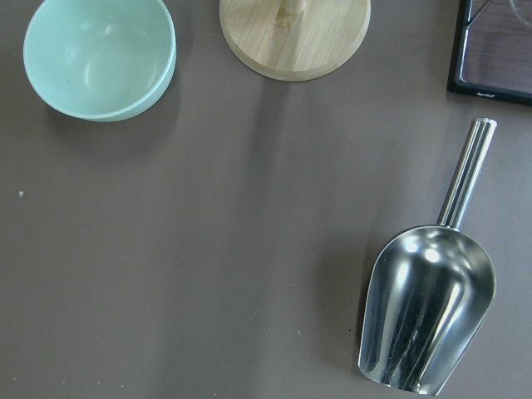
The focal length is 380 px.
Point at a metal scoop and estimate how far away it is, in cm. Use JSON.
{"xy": [431, 293], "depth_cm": 32.7}
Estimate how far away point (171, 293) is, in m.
0.358
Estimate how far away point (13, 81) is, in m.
0.393
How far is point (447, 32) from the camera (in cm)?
38.0
